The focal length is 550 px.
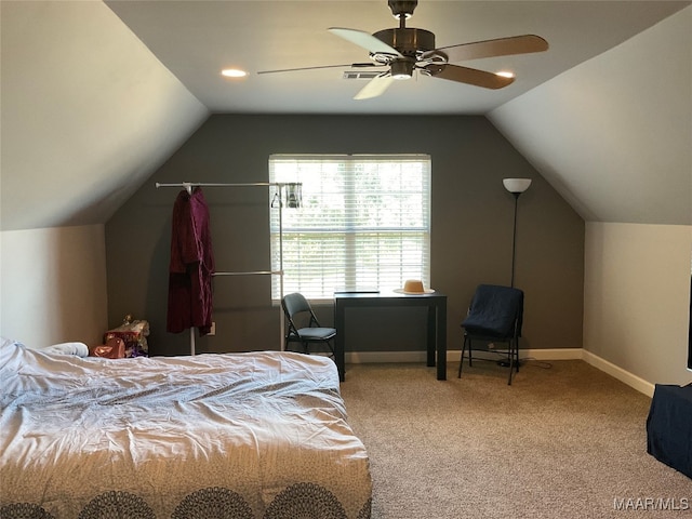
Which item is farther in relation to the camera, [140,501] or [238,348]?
[238,348]

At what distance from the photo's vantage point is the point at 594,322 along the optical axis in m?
5.14

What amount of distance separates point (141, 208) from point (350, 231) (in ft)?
6.36

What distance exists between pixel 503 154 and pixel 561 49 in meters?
2.16

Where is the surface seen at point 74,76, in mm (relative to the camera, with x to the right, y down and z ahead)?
(-1246, -839, 2504)

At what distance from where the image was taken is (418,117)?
511 cm

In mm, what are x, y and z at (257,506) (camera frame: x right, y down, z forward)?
(-307, 860, 1903)

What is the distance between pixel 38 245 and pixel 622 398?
435 cm

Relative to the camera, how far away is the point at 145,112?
360cm

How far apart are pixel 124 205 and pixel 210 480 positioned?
3.63 m

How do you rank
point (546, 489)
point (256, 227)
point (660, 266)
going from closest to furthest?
point (546, 489)
point (660, 266)
point (256, 227)

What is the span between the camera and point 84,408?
2.47 metres

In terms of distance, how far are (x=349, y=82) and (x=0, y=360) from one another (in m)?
2.68

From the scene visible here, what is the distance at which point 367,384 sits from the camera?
181 inches

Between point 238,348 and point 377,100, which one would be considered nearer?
point 377,100

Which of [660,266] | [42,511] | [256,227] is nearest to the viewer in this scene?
[42,511]

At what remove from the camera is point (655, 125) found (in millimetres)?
3260

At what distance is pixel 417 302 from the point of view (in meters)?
4.71

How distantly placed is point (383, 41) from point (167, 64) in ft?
5.34

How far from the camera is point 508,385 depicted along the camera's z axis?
4.52 m

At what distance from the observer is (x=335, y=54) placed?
3.11m

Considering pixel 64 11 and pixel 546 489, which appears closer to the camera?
pixel 64 11

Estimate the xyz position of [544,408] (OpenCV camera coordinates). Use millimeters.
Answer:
(1453, 1089, 4004)
